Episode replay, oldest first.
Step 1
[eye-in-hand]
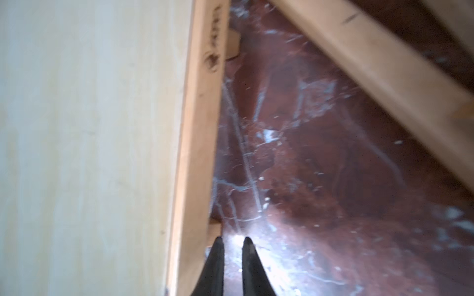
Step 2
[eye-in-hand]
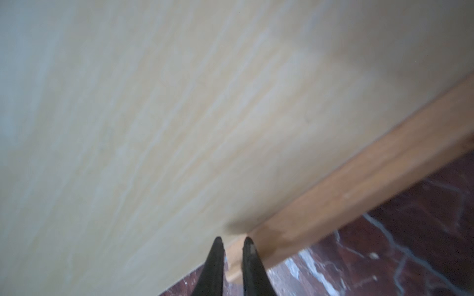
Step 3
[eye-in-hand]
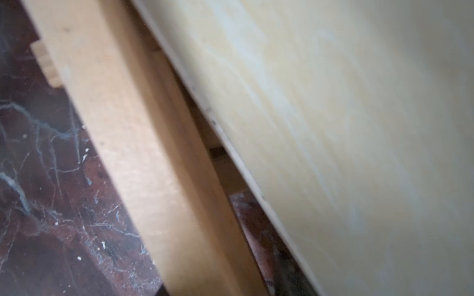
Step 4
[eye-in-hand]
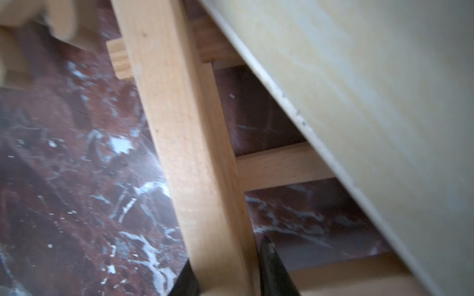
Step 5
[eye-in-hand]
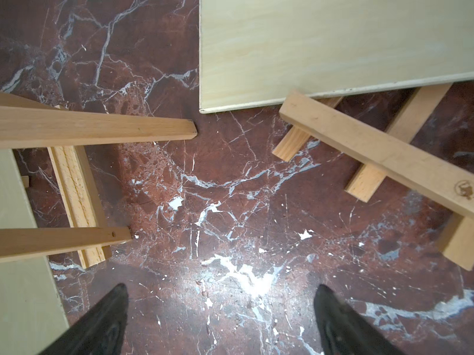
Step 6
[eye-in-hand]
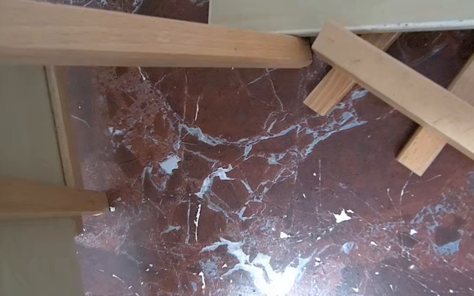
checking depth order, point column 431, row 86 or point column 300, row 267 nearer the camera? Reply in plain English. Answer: Measured from the camera, the closer of point column 431, row 86 and point column 300, row 267 is point column 431, row 86.
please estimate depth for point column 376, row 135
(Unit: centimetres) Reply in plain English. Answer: Point column 376, row 135 appears at a camera distance of 22.3 centimeters.
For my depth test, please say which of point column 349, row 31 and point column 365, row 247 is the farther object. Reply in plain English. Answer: Of the pair point column 349, row 31 and point column 365, row 247, the one farther out is point column 365, row 247.
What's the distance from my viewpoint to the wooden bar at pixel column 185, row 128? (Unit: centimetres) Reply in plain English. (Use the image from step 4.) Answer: The camera depth at the wooden bar at pixel column 185, row 128 is 5.5 centimeters.
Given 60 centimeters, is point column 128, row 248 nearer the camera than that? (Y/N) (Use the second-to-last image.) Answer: Y
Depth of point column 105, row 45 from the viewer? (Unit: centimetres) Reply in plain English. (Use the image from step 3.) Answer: The depth of point column 105, row 45 is 5.3 centimeters.
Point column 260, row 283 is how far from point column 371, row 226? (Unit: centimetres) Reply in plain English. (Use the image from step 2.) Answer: A straight line from point column 371, row 226 to point column 260, row 283 would be 10.4 centimeters long.
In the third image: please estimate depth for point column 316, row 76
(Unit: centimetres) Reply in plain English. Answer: In camera coordinates, point column 316, row 76 has a depth of 6.1 centimeters.
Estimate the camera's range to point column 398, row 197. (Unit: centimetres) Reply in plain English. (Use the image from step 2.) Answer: Relative to the camera, point column 398, row 197 sits at a depth of 11.3 centimeters.
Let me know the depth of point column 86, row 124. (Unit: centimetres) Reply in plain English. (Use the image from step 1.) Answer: Point column 86, row 124 sits 7.1 centimeters from the camera.
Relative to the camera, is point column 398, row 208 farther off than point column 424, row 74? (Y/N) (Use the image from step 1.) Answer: Y
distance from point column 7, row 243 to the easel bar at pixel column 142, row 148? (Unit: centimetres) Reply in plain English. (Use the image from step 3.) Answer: Taking depth into account, point column 7, row 243 and the easel bar at pixel column 142, row 148 are 21.5 centimeters apart.
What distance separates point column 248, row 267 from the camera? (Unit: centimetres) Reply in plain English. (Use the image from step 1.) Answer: By my estimate, point column 248, row 267 is 7.0 centimeters from the camera.
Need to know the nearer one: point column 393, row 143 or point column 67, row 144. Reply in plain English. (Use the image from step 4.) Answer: Between point column 393, row 143 and point column 67, row 144, the one that comes first in depth is point column 393, row 143.
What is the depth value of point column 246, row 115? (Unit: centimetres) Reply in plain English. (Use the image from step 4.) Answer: In camera coordinates, point column 246, row 115 has a depth of 10.7 centimeters.
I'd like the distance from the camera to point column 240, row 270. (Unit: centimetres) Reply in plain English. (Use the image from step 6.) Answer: From the lens, point column 240, row 270 is about 26.9 centimeters away.
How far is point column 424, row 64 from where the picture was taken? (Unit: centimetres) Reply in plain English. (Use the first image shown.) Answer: Along the camera's viewing axis, point column 424, row 64 is 7.7 centimeters out.
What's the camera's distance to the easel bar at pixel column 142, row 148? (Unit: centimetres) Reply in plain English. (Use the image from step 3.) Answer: The camera sees the easel bar at pixel column 142, row 148 at a depth of 5.6 centimeters.
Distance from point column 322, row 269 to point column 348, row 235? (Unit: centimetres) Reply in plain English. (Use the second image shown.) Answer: The segment joining point column 348, row 235 and point column 322, row 269 has a length of 3.2 centimeters.
